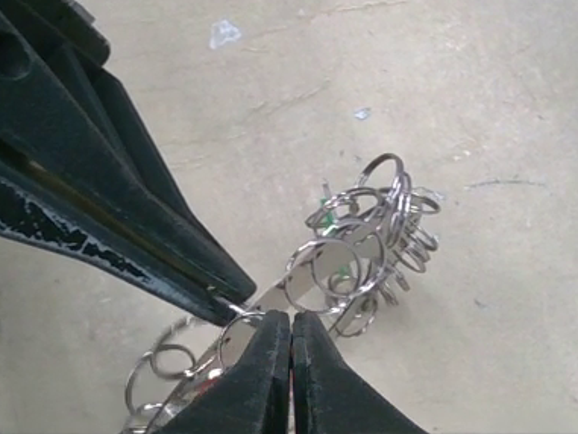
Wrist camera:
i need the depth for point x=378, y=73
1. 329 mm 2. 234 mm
1
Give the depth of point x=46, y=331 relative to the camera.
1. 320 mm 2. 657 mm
1
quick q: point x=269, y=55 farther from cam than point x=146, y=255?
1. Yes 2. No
1
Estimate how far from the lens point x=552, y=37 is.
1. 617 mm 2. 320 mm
2
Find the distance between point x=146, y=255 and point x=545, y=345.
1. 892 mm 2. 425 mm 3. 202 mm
3
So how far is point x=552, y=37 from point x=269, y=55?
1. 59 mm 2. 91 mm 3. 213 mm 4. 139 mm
4
